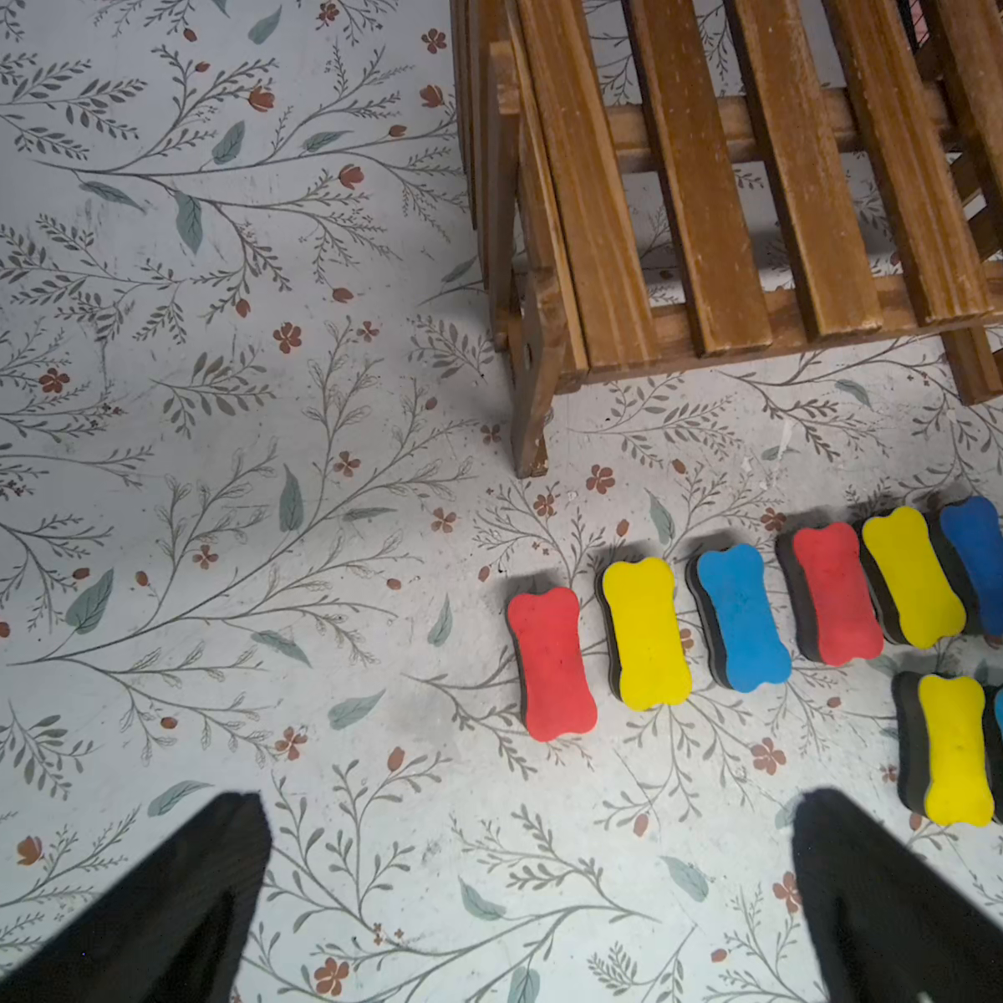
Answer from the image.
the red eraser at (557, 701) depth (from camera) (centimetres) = 28.2
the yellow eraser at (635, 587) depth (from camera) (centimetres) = 29.6
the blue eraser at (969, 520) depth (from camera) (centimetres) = 31.4
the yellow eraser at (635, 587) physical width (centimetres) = 3.6
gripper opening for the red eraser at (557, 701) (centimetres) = 3.1
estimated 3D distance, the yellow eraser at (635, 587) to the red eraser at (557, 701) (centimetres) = 6.8
